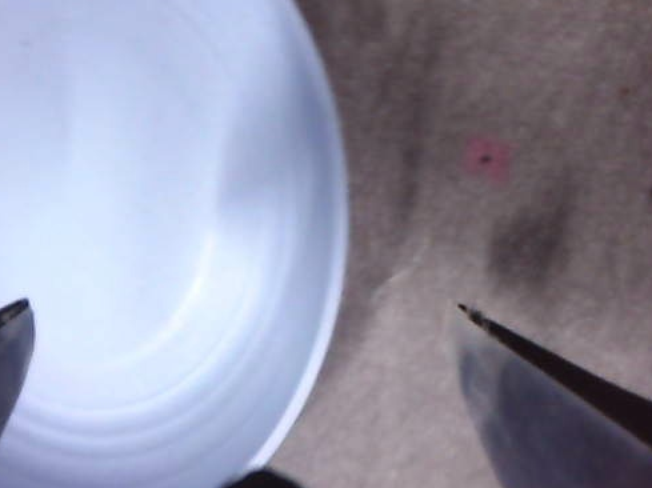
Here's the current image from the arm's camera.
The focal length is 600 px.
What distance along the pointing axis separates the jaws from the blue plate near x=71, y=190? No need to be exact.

3 inches.

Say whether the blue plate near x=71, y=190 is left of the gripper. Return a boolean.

True

